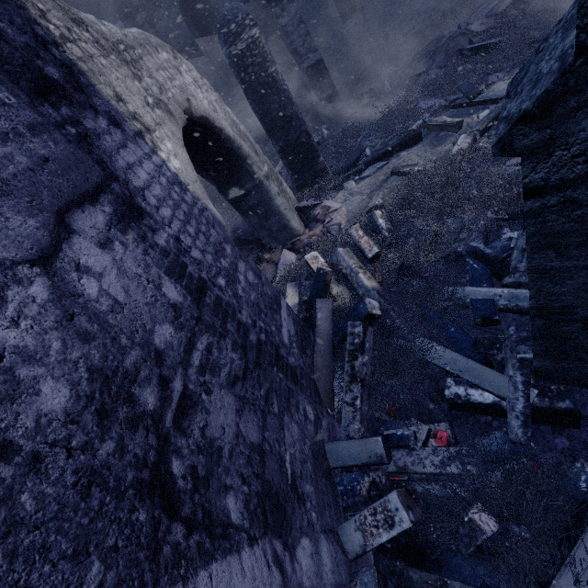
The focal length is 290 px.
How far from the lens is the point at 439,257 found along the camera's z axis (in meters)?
3.61

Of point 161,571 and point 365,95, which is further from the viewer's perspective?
point 365,95

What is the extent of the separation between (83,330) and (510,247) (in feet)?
12.8

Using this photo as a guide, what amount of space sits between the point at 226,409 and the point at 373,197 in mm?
5147

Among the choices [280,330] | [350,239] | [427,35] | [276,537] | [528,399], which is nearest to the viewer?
[276,537]

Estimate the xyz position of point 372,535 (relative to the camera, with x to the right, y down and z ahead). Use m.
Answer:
(0.53, 1.64, 1.99)

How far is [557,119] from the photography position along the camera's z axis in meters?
1.12

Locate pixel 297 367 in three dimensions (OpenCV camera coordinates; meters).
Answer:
(0.03, 0.75, 2.98)

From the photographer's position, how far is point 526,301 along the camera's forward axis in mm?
2773

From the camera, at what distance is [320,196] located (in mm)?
6832

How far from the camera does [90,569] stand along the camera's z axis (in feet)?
2.80

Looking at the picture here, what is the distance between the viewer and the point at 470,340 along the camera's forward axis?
2846mm

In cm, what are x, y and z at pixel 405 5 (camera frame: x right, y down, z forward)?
(357, -923, 939)

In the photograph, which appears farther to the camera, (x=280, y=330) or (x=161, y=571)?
(x=280, y=330)

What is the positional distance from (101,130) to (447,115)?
6909mm

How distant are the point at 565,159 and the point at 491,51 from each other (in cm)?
831

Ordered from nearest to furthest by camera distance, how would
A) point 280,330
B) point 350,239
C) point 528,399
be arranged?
point 528,399, point 280,330, point 350,239

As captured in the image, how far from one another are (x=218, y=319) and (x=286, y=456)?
1.11 m

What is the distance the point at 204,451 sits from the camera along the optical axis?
1505 millimetres

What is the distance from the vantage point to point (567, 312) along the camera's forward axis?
5.91ft

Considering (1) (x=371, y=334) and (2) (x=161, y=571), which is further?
(1) (x=371, y=334)

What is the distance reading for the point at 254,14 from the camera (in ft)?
28.8

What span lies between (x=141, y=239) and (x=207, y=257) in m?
0.62
